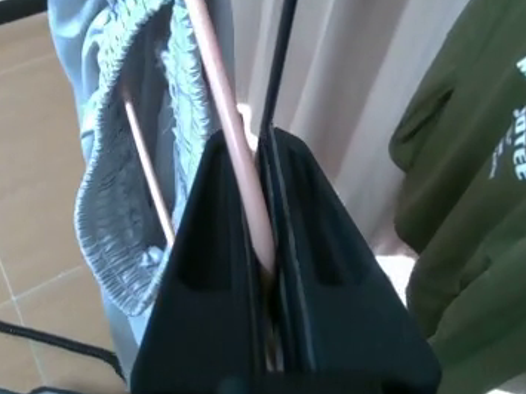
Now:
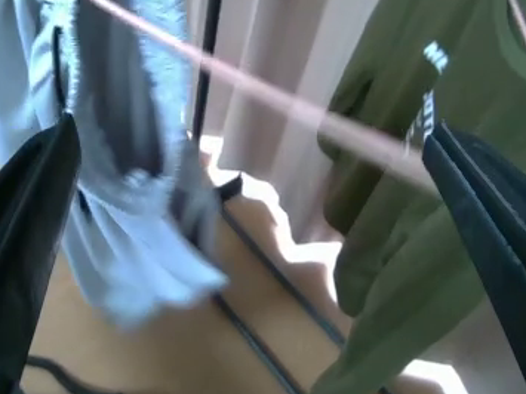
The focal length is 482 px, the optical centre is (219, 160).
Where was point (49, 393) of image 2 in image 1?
[109, 384]
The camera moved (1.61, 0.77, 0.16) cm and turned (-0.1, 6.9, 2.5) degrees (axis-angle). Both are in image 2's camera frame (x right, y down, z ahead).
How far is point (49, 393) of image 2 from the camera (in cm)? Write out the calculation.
Same point in image 1: (109, 384)
Lens distortion: small
With the camera's turn undone = (109, 384) rotated by (0.1, -6.9, -2.5) degrees = (56, 397)
Shift in x = 56 - 49 = 7 px, too small to triangulate
Depth by eye: about 98.1 cm
